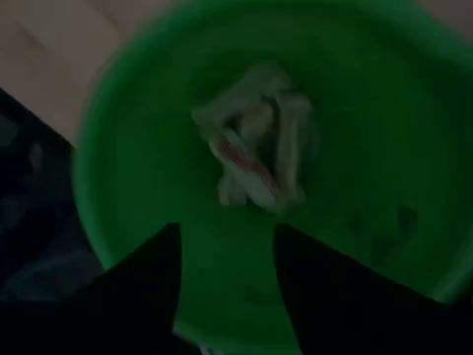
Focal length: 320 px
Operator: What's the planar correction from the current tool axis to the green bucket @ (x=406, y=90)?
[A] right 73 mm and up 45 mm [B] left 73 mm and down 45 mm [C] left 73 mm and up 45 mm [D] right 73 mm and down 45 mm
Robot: A
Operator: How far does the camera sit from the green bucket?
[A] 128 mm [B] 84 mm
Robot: A
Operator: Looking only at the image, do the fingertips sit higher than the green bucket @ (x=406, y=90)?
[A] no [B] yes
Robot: A
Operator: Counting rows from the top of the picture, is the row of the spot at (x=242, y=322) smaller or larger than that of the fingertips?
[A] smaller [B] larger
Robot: B
